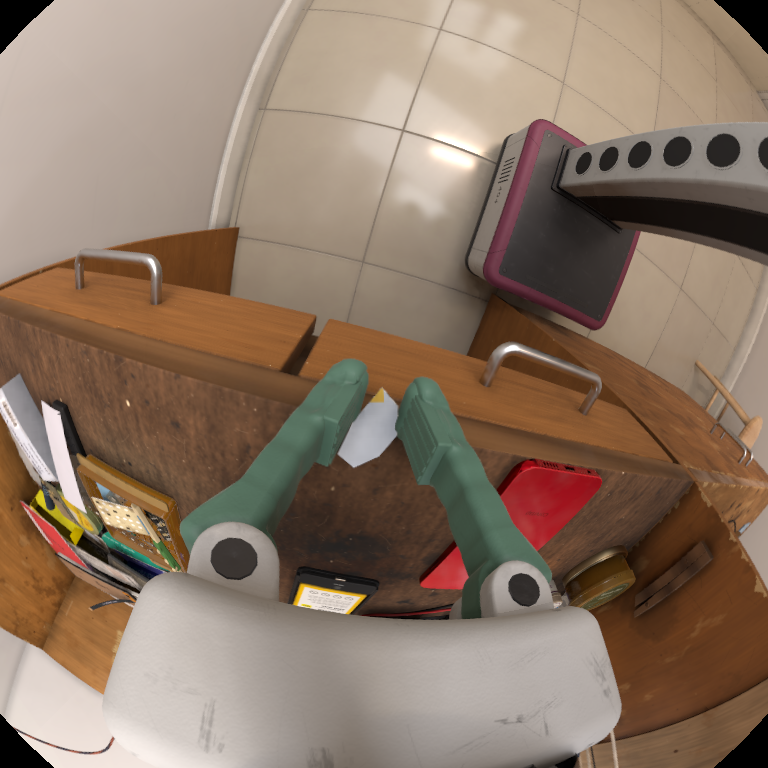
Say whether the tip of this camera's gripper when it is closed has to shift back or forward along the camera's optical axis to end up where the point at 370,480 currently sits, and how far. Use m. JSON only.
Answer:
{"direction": "forward", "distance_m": 0.023}

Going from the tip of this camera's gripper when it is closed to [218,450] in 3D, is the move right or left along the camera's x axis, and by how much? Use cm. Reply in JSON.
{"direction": "left", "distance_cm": 9.2}

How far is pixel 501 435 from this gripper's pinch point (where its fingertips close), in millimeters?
78

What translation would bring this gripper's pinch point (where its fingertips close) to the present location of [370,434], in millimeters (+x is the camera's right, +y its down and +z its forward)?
(-5, 17, 3)

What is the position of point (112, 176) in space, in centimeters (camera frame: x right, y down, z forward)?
(-44.0, -33.6, 26.8)

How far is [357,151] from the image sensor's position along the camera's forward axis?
650 mm

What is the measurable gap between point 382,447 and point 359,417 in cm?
2.0

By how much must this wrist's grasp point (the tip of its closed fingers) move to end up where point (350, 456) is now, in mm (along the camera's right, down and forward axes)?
(-16, 30, 11)

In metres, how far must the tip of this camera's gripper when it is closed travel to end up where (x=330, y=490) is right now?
0.068

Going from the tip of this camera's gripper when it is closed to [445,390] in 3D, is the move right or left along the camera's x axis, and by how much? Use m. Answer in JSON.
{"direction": "right", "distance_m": 0.041}

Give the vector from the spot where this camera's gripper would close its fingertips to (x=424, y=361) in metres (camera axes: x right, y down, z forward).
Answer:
(0.031, -0.023, 0.092)

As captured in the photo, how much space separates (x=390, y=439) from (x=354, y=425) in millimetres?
18

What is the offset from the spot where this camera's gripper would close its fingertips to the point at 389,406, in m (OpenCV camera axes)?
(0.003, 0.004, -0.005)

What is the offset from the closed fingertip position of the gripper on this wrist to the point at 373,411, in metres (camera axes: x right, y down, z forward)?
(-0.004, 0.006, -0.003)

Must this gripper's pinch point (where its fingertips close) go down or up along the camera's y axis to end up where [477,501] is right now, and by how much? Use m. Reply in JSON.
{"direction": "down", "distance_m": 0.029}

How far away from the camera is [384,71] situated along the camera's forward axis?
520 millimetres

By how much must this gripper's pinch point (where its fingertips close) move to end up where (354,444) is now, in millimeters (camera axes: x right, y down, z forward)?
(-13, 23, 7)

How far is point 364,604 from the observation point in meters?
0.259

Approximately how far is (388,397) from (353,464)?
0.144 feet

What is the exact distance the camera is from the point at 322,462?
0.341 feet
